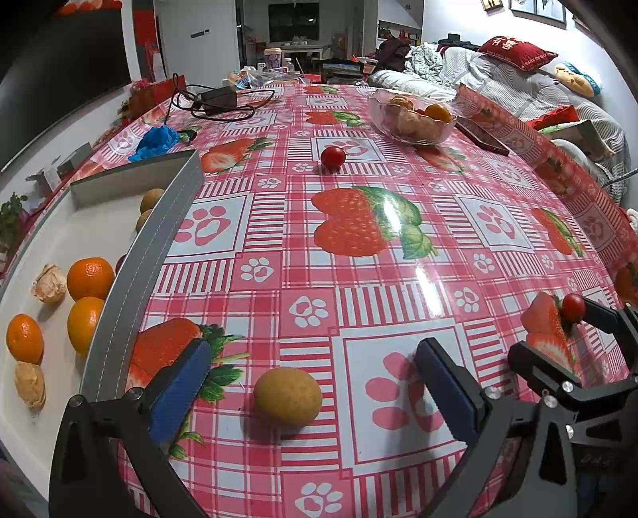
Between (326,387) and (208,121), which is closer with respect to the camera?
(326,387)

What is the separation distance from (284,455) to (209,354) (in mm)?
57

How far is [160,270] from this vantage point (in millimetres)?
141

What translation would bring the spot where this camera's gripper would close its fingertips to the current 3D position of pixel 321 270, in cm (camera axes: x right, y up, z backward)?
(0.6, 3.6, -1.1)

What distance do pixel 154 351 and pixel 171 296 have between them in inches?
1.44

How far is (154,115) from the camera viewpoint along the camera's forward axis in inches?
14.39

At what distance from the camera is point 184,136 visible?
0.993 feet

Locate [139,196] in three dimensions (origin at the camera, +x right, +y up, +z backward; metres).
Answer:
(-0.177, 0.077, -0.197)

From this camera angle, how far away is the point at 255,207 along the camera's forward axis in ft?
0.581

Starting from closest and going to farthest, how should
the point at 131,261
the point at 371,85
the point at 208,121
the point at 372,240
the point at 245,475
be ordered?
the point at 245,475
the point at 131,261
the point at 372,240
the point at 208,121
the point at 371,85

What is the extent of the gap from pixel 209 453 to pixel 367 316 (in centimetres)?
10.3

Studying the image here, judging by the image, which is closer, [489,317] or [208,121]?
[489,317]

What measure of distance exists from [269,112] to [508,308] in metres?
0.415

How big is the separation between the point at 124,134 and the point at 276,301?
44.7 cm

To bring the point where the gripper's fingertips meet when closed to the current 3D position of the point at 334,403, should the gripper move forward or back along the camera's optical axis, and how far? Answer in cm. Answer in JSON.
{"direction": "back", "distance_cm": 3.4}

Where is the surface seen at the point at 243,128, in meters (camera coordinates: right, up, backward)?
(-0.097, 0.203, -0.294)

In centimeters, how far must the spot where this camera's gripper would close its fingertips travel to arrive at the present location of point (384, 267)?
5.9

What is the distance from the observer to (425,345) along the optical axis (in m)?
0.098

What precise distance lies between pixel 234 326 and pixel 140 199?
0.596 ft

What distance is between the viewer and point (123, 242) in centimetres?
15.7

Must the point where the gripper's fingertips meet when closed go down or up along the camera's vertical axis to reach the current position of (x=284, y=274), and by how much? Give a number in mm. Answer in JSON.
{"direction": "up", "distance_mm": 33}

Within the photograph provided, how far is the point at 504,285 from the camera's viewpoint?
0.437ft

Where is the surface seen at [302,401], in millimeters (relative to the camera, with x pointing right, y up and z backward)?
(-4, -47, -81)

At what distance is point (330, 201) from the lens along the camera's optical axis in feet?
0.599

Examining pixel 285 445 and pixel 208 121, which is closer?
pixel 285 445

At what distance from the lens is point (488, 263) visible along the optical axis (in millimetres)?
145

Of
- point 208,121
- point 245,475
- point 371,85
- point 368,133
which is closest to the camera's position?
point 245,475
